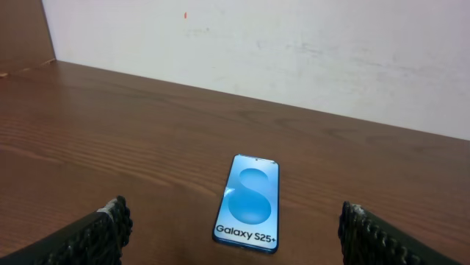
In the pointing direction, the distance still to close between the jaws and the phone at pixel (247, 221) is 5.5 in.
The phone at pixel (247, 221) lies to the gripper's right.
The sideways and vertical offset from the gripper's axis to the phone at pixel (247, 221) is 0.5 in right and 5.9 in down.
